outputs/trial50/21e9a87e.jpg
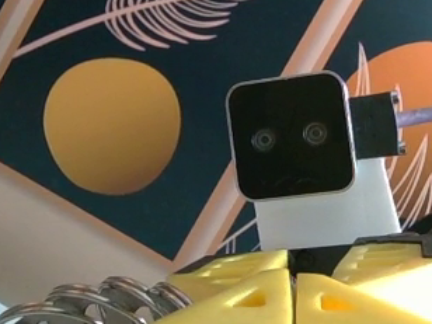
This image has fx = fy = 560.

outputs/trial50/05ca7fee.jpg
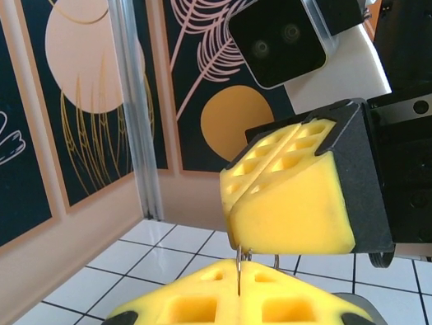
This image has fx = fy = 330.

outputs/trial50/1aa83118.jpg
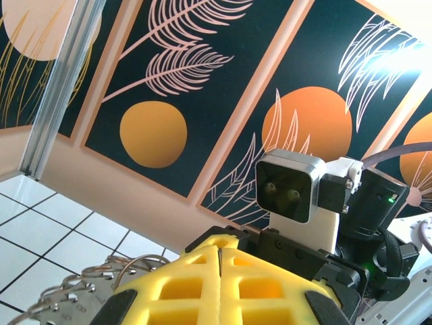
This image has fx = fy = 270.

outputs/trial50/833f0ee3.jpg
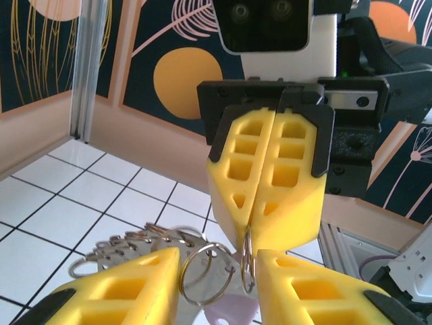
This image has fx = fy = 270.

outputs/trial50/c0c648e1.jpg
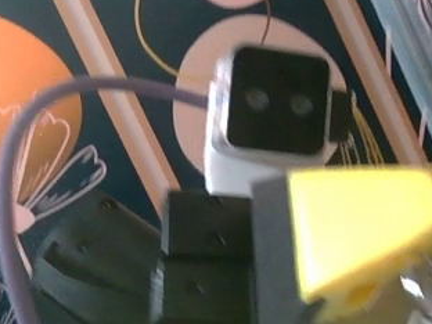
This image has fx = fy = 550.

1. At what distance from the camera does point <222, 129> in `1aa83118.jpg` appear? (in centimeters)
69
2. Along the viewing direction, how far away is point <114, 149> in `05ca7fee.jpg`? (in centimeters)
77
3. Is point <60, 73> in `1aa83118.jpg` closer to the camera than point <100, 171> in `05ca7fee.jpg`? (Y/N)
Y
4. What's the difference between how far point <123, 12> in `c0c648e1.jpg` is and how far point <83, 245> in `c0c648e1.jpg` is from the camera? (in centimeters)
48
